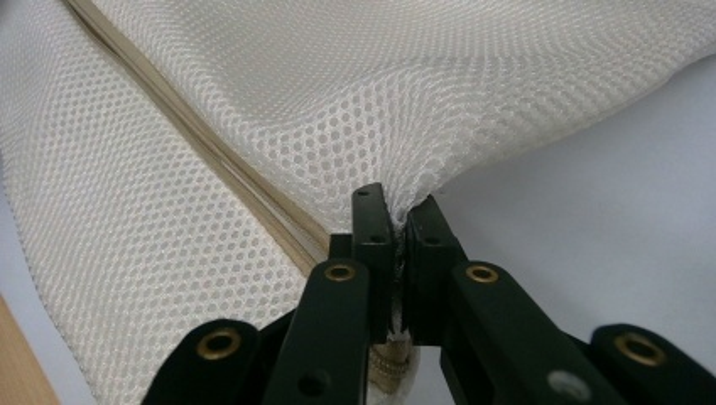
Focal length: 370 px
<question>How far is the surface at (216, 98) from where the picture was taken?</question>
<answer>The surface at (216, 98) has a depth from the camera of 14.1 cm.</answer>
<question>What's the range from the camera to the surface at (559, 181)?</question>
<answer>From the lens, the surface at (559, 181) is about 16.7 cm away.</answer>
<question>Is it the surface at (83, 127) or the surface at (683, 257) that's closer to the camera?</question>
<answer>Of the surface at (83, 127) and the surface at (683, 257), the camera is closer to the surface at (683, 257).</answer>
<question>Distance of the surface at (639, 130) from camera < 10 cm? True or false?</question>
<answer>False.</answer>
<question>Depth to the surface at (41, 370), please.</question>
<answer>Measured from the camera, the surface at (41, 370) is 18.7 cm away.</answer>
